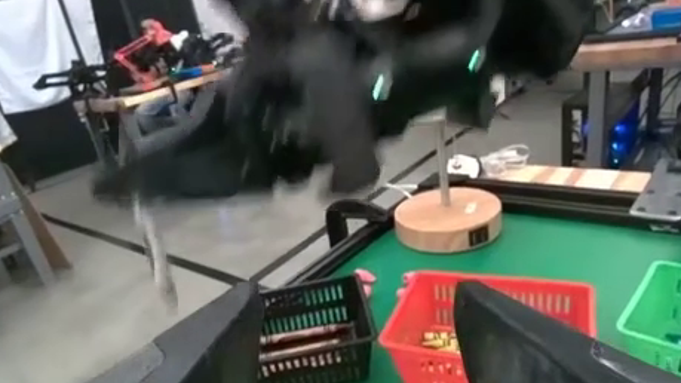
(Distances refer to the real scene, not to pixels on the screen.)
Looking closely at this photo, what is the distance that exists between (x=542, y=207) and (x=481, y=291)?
632 millimetres

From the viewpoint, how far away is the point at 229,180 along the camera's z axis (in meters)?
0.229

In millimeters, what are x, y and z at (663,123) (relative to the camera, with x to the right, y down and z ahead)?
(1289, -267, 2007)

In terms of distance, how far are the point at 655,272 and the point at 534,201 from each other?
30.6 cm

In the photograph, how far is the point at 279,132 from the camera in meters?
0.229

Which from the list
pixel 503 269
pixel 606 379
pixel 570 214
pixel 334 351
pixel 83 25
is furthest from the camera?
pixel 83 25

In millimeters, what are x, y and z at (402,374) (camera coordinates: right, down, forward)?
(53, 157, 406)

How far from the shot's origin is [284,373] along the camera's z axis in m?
0.433

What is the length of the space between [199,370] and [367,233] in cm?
62.2

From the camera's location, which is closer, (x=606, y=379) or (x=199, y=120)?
(x=606, y=379)

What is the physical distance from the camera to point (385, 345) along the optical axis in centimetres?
40.0

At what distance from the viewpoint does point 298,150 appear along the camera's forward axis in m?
0.226

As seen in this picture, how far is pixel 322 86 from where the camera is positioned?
21.2cm

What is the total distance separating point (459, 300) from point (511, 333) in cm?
2.4

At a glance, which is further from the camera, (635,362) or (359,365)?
(359,365)

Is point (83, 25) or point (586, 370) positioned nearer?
point (586, 370)

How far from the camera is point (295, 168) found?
0.233m

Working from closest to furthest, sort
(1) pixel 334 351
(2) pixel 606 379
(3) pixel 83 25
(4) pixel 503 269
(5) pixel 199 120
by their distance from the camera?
(2) pixel 606 379, (5) pixel 199 120, (1) pixel 334 351, (4) pixel 503 269, (3) pixel 83 25

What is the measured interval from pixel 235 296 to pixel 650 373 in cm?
6.9

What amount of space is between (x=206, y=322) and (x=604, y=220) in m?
0.653

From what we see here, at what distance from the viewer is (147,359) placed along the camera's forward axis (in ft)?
0.218

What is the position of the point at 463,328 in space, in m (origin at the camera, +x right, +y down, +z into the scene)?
(0.025, 0.029, 0.100)

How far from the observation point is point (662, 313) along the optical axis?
1.363 feet
